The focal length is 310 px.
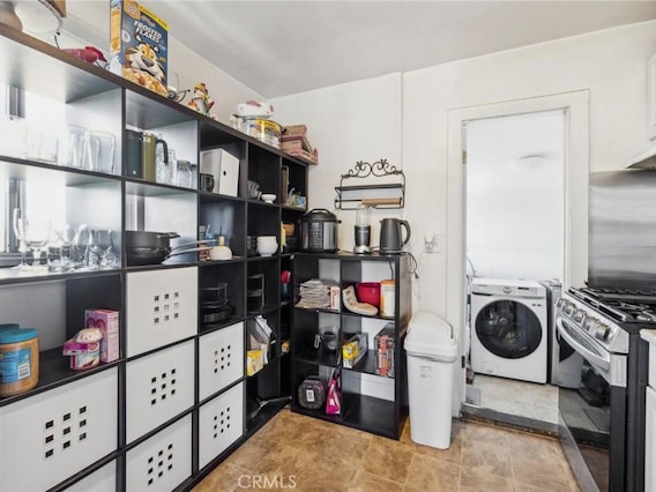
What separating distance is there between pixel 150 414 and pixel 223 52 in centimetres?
220

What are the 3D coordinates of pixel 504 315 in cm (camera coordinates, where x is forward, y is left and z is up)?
(284, -164, -65)

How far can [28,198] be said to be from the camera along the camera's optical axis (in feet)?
4.24

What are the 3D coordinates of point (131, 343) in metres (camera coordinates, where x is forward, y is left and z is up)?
(1.30, 0.83, -0.41)

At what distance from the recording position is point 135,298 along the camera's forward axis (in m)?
1.32

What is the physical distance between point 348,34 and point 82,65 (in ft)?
4.74

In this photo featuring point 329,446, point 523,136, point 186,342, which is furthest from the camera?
point 523,136

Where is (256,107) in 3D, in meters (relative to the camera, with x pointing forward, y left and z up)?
(2.11, 0.49, 0.95)

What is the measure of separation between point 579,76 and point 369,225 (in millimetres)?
1611

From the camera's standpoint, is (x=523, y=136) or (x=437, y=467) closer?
(x=437, y=467)

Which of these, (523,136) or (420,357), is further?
(523,136)

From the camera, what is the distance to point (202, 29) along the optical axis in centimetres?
188

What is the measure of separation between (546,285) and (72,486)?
3.54 metres

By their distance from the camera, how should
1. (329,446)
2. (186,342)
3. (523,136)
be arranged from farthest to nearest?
(523,136)
(329,446)
(186,342)

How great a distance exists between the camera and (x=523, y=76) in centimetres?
204

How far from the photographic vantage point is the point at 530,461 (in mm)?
1768

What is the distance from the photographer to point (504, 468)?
5.63ft

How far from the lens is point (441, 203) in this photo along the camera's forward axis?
2.25m

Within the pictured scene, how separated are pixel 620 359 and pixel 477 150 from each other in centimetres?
253

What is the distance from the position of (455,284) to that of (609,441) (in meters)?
1.12

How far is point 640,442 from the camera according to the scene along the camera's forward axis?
1.17 metres

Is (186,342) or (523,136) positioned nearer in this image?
(186,342)

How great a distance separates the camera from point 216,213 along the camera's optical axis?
2.02m
